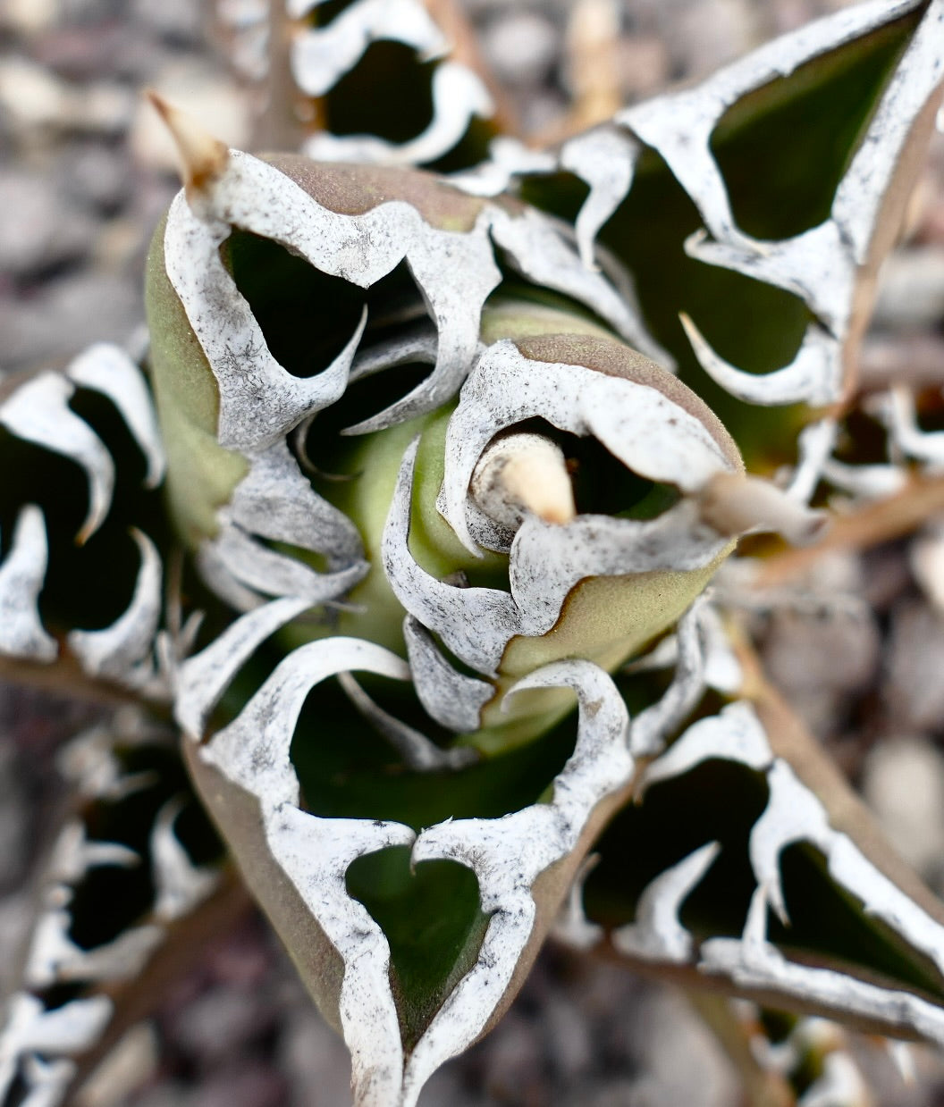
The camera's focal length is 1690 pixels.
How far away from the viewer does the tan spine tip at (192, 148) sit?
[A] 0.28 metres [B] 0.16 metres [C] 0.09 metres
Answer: [B]
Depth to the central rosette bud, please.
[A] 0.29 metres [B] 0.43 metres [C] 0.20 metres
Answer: [C]
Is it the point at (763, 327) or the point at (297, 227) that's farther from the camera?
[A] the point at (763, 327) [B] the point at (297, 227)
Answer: [A]
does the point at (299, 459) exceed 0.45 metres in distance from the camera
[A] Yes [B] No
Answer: [B]
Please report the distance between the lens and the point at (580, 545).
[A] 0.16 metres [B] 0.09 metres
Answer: [A]
